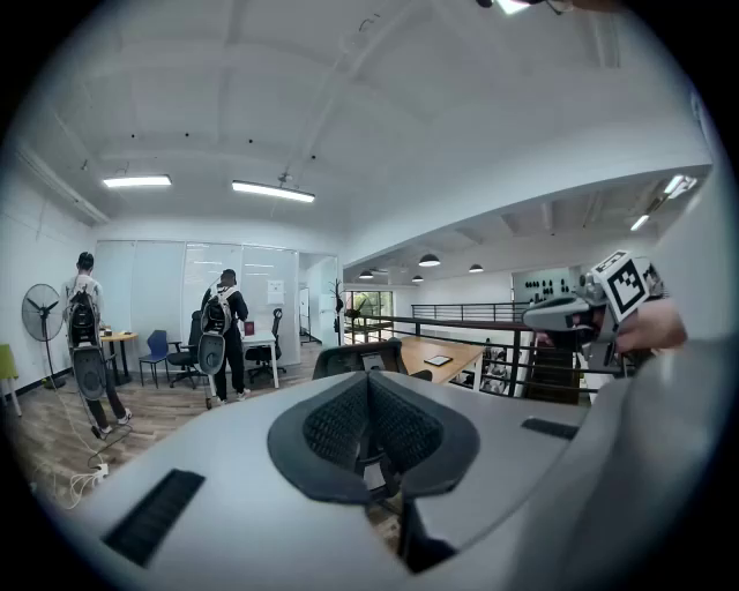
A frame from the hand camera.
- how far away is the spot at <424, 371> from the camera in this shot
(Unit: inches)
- approximately 23.7 in
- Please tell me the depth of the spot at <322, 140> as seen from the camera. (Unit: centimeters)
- approximately 208.7 cm
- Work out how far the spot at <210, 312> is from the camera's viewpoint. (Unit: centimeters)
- approximately 160.0 cm
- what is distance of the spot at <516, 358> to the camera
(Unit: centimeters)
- approximately 129.3 cm
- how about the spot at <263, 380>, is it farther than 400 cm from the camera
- no
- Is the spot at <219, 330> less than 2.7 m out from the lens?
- yes
